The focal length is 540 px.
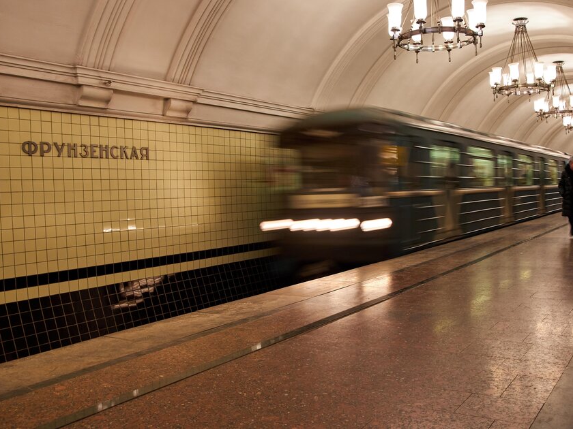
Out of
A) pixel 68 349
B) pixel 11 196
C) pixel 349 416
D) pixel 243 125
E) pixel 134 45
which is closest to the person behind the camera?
pixel 349 416

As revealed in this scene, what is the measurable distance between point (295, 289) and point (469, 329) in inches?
81.3

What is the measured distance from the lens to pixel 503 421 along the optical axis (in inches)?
92.9

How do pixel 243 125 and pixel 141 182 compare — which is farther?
pixel 243 125

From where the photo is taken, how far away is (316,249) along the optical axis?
277 inches

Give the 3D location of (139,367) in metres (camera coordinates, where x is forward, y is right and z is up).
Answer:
(3.36, -0.89, -0.94)

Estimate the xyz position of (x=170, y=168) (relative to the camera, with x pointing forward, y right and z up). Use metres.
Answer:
(7.29, -1.53, 0.61)

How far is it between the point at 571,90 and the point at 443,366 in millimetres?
20943

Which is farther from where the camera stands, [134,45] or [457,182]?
[457,182]

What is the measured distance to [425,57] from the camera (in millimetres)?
12146

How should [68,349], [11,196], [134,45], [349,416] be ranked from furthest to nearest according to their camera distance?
[134,45]
[11,196]
[68,349]
[349,416]

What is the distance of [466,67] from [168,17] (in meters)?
9.51

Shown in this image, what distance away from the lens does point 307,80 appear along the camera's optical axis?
953 centimetres

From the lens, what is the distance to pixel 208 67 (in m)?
7.64

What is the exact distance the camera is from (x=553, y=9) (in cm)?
1113

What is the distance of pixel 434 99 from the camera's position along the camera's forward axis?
1409cm

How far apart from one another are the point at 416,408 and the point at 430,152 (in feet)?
19.3

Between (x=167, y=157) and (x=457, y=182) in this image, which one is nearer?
(x=167, y=157)

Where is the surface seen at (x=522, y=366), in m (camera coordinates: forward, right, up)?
(3.03, 1.37, -0.88)

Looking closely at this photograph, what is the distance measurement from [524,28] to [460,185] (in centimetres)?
576

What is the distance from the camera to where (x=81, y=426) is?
262 centimetres

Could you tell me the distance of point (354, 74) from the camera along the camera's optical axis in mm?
10420

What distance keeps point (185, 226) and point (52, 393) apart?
458cm
